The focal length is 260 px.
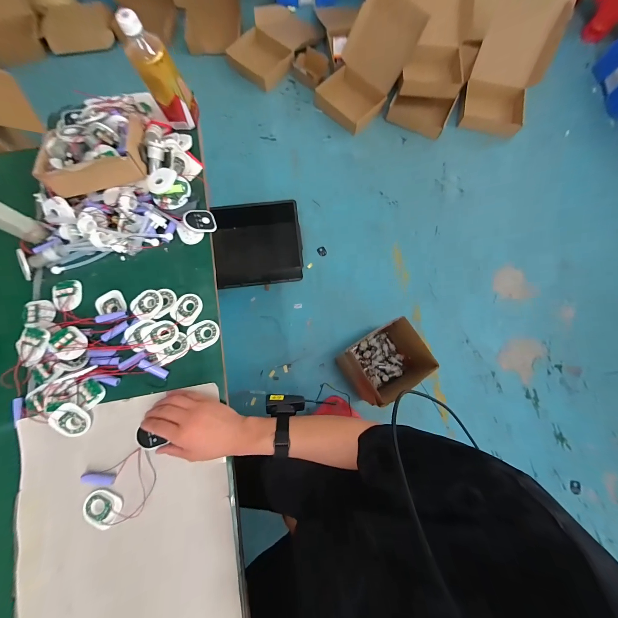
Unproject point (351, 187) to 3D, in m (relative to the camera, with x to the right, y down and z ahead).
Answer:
(0.260, -0.753, 1.624)

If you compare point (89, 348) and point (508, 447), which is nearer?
point (89, 348)

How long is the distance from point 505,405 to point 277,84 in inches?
92.45

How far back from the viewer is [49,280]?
0.514 meters

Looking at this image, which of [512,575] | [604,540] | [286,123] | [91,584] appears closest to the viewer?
[512,575]

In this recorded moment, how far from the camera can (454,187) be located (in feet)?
5.022

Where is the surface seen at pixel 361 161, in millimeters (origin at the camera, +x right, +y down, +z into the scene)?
(324, -910, 1624)

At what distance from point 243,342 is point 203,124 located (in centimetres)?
130.4

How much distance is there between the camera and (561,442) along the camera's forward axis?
3.991 ft

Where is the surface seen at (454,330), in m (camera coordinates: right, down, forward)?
(0.729, 0.109, 1.316)

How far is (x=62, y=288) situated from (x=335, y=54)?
2.072 m

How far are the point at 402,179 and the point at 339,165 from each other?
0.393 m

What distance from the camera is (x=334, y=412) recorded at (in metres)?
1.059

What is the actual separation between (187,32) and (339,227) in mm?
1690

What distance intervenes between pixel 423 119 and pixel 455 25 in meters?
0.573

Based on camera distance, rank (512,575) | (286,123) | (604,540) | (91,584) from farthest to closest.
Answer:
(286,123)
(604,540)
(91,584)
(512,575)

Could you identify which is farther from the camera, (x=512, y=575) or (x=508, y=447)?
(x=508, y=447)

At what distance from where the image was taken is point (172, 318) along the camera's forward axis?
0.492 m

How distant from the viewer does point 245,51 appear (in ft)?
5.754

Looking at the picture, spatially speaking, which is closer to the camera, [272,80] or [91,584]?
[91,584]

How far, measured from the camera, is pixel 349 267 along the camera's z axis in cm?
154.8

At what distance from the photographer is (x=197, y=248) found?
1.723 feet

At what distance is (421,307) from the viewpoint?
136.7cm
